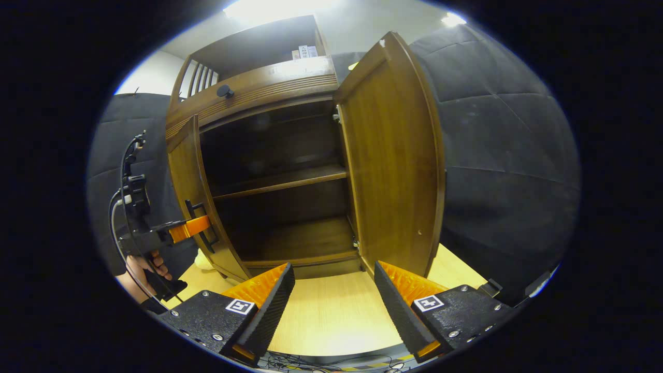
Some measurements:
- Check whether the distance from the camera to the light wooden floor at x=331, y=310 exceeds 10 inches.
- Yes
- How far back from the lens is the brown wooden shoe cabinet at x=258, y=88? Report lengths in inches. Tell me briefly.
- 12.1 inches, roughly.
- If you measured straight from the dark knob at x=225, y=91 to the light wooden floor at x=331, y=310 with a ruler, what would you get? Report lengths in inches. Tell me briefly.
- ~27.9 inches
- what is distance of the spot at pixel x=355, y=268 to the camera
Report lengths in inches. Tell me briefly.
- Around 19.9 inches.
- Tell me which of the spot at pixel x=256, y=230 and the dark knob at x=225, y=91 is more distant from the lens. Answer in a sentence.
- It would be the spot at pixel x=256, y=230.
